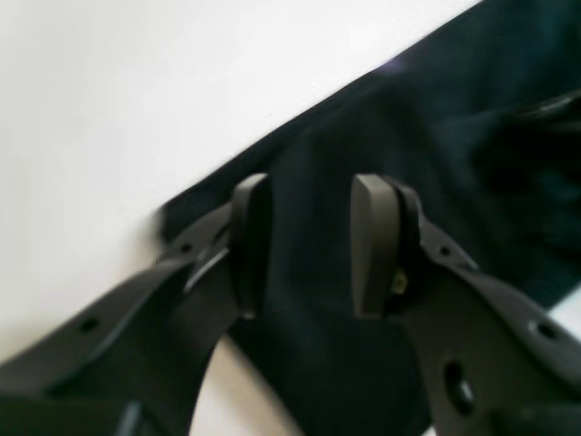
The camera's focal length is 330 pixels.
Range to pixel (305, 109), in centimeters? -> 25.2 cm
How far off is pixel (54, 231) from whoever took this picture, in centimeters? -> 22.3 cm
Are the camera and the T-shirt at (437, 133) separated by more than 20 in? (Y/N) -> N
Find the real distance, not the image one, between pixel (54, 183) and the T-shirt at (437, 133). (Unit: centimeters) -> 27.9 cm
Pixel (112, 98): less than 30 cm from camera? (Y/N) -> Y
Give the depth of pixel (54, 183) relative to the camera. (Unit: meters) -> 0.230 m
